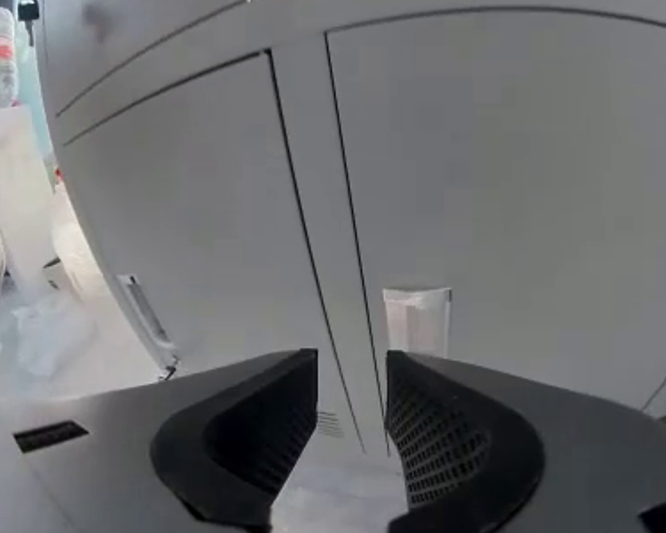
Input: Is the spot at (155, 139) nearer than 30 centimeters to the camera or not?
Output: Yes
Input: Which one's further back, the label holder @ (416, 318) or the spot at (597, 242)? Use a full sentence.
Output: Comparing how far the label holder @ (416, 318) and the spot at (597, 242) are from the camera, the farther is the label holder @ (416, 318).
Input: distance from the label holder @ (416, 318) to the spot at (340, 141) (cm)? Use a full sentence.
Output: Between the label holder @ (416, 318) and the spot at (340, 141), the distance is 12.1 centimeters.
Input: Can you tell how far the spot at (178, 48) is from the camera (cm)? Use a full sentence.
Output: The distance between the camera and the spot at (178, 48) comes out to 12.0 centimeters.
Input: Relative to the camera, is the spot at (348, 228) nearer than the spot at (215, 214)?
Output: Yes
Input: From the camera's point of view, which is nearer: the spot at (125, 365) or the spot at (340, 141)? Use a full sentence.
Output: Between the spot at (125, 365) and the spot at (340, 141), the one that comes first in depth is the spot at (340, 141).
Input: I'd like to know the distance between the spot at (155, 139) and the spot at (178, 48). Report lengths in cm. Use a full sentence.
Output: The 3D distance between the spot at (155, 139) and the spot at (178, 48) comes to 6.5 centimeters.
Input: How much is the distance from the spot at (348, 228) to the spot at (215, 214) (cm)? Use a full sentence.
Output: A straight line from the spot at (348, 228) to the spot at (215, 214) would be 9.5 centimeters long.
